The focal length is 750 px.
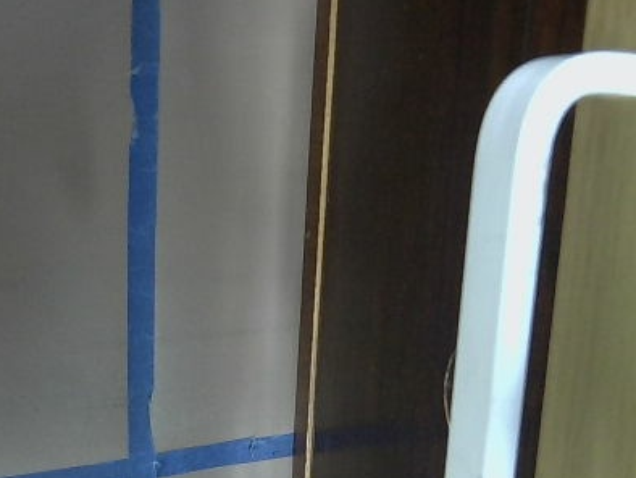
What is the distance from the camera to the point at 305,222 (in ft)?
0.963

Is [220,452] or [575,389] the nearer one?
[575,389]

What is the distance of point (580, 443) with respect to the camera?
0.517ft

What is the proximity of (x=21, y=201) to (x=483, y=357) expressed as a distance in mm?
171

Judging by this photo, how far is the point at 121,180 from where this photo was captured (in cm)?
26.1

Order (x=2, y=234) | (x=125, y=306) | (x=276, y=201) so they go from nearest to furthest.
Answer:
(x=2, y=234) < (x=125, y=306) < (x=276, y=201)

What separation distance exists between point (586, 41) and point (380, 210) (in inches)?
3.78

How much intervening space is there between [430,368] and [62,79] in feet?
0.497

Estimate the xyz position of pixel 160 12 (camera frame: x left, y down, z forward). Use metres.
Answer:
(0.054, -0.078, 0.259)

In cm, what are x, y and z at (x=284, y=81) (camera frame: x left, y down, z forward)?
(1.3, -5.9, 28.3)

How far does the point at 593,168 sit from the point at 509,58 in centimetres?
4.5

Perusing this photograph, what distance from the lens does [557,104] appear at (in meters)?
0.136

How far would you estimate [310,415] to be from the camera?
0.290 meters

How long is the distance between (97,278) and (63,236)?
1.9 cm

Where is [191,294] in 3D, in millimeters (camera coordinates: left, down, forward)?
(48, 21, 278)

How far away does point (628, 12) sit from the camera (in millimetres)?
150

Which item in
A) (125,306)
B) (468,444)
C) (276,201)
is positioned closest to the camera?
(468,444)

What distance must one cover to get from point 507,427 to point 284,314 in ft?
0.531

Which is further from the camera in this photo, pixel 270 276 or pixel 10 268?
pixel 270 276

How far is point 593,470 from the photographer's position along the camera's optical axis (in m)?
0.155

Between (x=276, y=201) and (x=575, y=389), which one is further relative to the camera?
(x=276, y=201)

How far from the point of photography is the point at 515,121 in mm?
136

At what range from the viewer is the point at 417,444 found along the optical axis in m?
0.228
